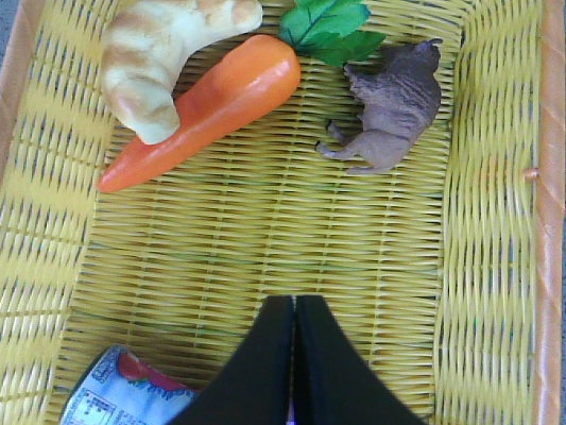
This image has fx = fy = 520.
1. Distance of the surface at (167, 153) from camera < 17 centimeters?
no
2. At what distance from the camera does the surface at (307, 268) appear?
31.7 centimeters
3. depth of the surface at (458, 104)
33.0 centimeters
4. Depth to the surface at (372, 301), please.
31.2 centimeters
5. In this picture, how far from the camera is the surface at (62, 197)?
30.2 centimeters
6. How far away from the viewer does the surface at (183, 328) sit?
31.3 centimeters
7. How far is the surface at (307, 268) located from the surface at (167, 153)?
10.7 centimeters
